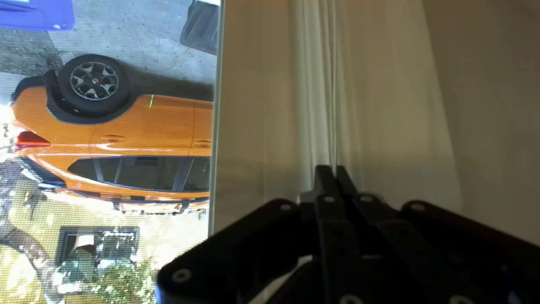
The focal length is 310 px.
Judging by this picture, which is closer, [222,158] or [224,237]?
[224,237]

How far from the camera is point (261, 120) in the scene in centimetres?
24.4

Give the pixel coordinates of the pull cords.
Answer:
(331, 93)

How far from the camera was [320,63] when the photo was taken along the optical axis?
23.3 cm

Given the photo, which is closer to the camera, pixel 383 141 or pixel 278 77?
pixel 383 141

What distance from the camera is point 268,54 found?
26.5 cm

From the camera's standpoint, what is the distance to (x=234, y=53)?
0.257 metres

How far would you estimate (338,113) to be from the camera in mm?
218

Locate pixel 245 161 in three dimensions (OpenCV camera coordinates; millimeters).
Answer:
(-20, 6, 230)

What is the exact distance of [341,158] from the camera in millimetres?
207

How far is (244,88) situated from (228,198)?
0.090 m

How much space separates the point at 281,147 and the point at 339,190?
0.105 meters

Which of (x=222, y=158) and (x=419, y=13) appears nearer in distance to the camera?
(x=222, y=158)

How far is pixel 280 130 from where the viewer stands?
245 mm

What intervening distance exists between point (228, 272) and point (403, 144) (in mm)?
181

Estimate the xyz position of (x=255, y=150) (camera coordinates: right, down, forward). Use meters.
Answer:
(-0.013, -0.002, 0.235)

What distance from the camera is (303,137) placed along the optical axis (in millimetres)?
238

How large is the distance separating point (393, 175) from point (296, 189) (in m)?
0.069
